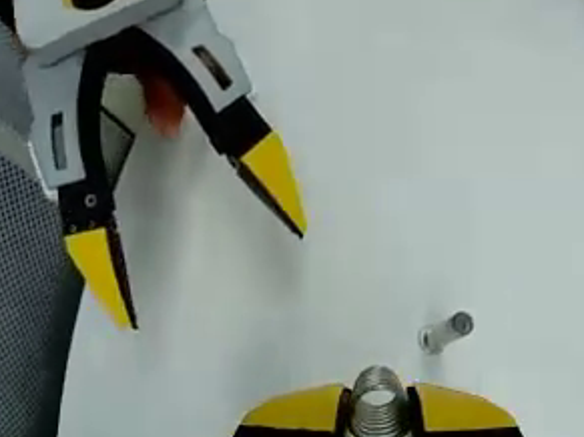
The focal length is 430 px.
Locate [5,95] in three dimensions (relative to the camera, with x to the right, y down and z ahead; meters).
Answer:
(-0.183, -0.073, 0.215)

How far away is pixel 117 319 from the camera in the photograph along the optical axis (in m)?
0.178

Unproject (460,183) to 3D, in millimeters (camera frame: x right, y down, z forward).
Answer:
(110, -23, 264)

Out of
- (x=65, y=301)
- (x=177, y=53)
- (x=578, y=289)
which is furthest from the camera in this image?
(x=65, y=301)

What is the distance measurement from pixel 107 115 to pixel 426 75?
0.246 meters

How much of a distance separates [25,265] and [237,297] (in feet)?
0.493

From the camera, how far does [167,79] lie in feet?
0.681

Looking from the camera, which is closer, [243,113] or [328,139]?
[243,113]

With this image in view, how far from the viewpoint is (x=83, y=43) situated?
163 mm

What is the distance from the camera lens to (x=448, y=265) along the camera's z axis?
243 millimetres

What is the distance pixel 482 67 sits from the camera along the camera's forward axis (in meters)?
0.303

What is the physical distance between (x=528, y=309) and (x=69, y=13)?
284 millimetres

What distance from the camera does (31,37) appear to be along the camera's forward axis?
0.138m

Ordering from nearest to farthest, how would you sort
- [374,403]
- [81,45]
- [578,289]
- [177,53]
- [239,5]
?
[374,403]
[81,45]
[177,53]
[578,289]
[239,5]

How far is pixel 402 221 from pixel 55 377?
0.892 ft

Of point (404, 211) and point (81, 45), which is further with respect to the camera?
point (404, 211)

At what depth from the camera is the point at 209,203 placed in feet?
0.900

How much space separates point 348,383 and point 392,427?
0.398 ft

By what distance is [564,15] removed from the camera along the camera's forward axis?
32.4cm

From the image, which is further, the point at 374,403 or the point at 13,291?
the point at 13,291

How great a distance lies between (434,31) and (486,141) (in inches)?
4.60

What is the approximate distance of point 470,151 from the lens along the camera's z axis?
27.3 centimetres

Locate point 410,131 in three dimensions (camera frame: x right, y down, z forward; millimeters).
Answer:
(81, -61, 283)
